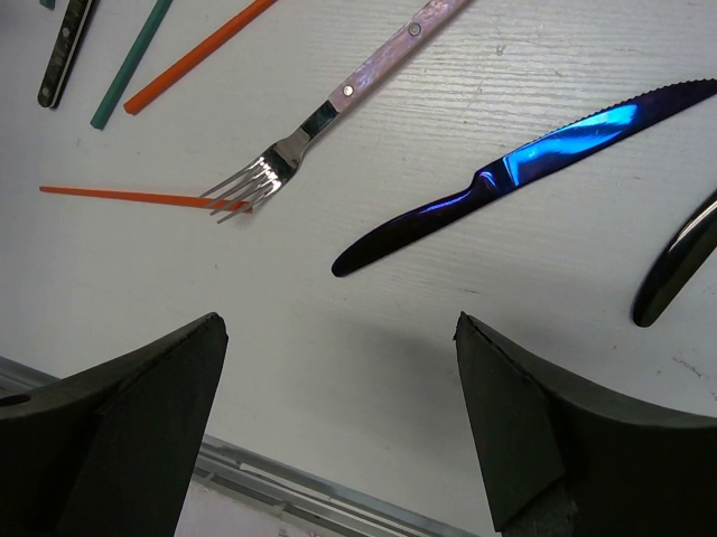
the point at (x=521, y=324) depth value (metres) = 0.245
the point at (x=416, y=118) depth value (metres) = 0.242
the point at (x=91, y=199) depth value (metres) = 0.328
